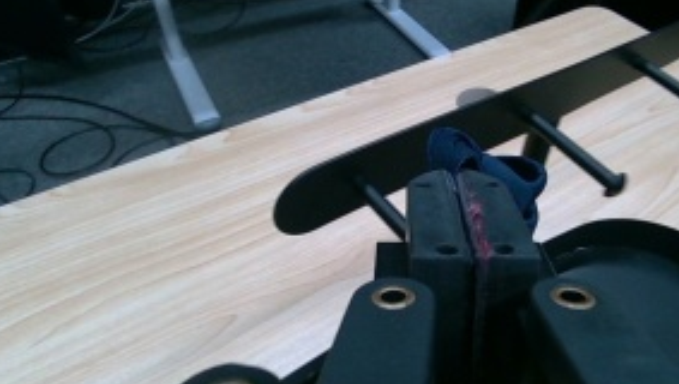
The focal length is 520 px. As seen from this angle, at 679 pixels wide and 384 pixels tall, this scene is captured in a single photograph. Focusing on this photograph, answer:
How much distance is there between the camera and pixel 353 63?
165.9 cm

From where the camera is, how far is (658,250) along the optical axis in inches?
13.21

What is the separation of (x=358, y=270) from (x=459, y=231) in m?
0.272

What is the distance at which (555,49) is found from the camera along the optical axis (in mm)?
528

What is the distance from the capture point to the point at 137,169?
431mm

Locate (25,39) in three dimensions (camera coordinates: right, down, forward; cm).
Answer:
(-81.8, -40.1, 145.9)

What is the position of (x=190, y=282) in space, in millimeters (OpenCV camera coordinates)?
(-96, 59, 355)

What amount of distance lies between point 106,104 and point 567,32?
1.360 meters

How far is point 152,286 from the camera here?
355mm

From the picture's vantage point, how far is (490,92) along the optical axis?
0.481 meters

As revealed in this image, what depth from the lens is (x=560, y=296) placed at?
0.070 m

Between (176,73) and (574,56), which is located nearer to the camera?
(574,56)

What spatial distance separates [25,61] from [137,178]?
1582mm

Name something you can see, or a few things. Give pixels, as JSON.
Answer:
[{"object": "dark blue cloth scrap", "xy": [490, 162]}]

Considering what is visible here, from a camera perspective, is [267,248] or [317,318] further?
[267,248]

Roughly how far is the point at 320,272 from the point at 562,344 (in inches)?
11.81

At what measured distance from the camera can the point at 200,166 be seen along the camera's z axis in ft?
1.411

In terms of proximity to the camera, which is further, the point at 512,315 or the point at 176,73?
the point at 176,73
